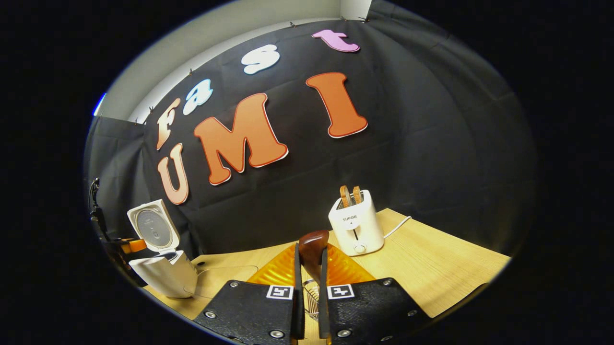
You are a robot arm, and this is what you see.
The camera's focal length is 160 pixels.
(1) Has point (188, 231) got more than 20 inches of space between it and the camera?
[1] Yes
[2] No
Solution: [1] Yes
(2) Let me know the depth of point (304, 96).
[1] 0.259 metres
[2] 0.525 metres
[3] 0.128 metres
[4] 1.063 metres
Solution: [2] 0.525 metres
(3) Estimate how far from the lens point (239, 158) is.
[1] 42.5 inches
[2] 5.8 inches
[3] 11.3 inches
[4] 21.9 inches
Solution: [4] 21.9 inches
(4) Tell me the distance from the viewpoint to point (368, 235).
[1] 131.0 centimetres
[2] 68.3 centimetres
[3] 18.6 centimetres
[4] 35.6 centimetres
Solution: [4] 35.6 centimetres
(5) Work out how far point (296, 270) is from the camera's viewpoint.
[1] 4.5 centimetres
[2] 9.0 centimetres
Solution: [2] 9.0 centimetres
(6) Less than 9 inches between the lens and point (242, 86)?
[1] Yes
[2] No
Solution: [2] No
